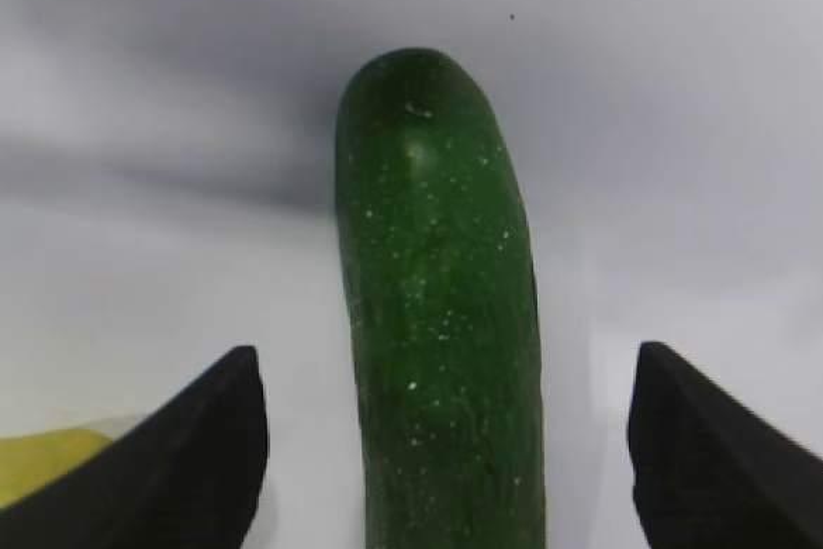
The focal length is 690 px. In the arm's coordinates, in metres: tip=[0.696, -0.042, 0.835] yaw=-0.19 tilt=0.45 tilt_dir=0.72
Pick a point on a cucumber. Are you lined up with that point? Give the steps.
Cucumber: pixel (432, 228)
Spot straight below the gripper: (431, 377)
Gap right in the image ≈ 0.002 m
Gap up in the image ≈ 0.027 m
Image right, in the arm's axes = (cos(yaw), sin(yaw)) = (cos(-0.19), sin(-0.19)) = (0.982, -0.189)
Image up, in the arm's axes = (-sin(yaw), cos(yaw)) = (0.189, 0.982)
Move = gap right × image right + gap up × image up = 0.002 × (0.982, -0.189) + 0.027 × (0.189, 0.982) = (0.007, 0.026) m
Target = tip + move = (0.696, -0.042) + (0.007, 0.026) = (0.703, -0.016) m
Length of the move = √(0.007² + 0.026²) = 0.027 m
Lined up (within 0.02 m)? 0.027 ≥ 0.02, so no
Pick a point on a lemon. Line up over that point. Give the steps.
Lemon: pixel (38, 458)
Spot straight below the gripper: (431, 377)
Gap right in the image ≈ -0.069 m
Gap up in the image ≈ -0.013 m
Image right, in the arm's axes = (cos(yaw), sin(yaw)) = (cos(-0.19), sin(-0.19)) = (0.982, -0.189)
Image up, in the arm's axes = (-sin(yaw), cos(yaw)) = (0.189, 0.982)
Move = gap right × image right + gap up × image up = -0.069 × (0.982, -0.189) + (-0.013) × (0.189, 0.982) = (-0.070, 0.000) m
Target = tip + move = (0.696, -0.042) + (-0.070, 0.000) = (0.626, -0.042) m
Length of the move = √((-0.070)² + 0.000²) = 0.070 m
Lined up before the move (within 0.02 m)? 0.070 ≥ 0.02, so no
